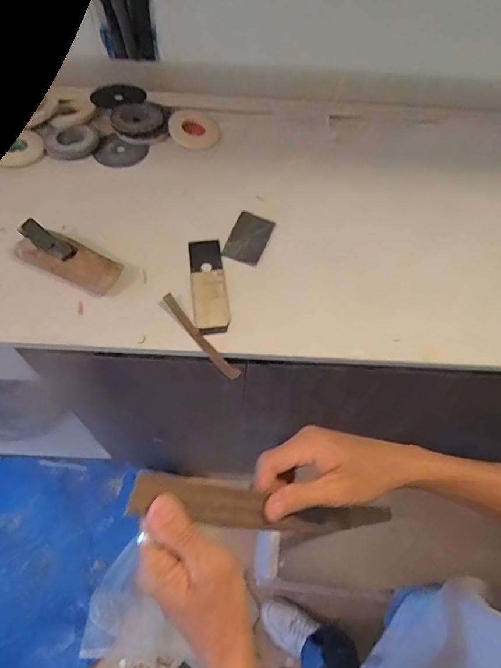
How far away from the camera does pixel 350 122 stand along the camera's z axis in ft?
2.86

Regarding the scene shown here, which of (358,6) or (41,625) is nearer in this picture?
(358,6)

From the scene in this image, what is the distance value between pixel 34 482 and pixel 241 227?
1122 mm

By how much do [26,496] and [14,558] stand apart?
0.17m

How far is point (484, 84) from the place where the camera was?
96.7 cm

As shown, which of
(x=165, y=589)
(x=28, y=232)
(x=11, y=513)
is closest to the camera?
(x=165, y=589)

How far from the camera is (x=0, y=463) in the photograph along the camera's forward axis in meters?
1.37

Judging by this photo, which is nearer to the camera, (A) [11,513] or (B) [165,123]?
(B) [165,123]

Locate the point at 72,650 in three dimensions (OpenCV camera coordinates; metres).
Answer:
(-0.475, 0.846, 1.145)

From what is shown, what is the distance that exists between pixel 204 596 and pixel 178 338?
0.38 meters

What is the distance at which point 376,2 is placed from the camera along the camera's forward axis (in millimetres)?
876

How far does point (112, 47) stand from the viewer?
2.775ft

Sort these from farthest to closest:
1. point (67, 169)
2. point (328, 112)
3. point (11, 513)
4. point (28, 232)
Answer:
point (11, 513) > point (328, 112) > point (67, 169) > point (28, 232)

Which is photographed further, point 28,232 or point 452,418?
point 452,418

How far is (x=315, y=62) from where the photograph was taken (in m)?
1.17

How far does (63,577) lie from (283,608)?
63.2 centimetres

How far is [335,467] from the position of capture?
0.35 metres

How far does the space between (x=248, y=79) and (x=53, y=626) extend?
1.47 m

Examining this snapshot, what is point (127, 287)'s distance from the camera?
644 mm

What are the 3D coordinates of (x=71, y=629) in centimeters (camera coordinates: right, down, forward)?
(-48.9, 80.9, 117.3)

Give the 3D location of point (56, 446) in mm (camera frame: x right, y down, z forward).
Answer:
(-624, 361, 1380)

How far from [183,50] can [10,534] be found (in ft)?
4.54

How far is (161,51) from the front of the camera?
86.3 cm
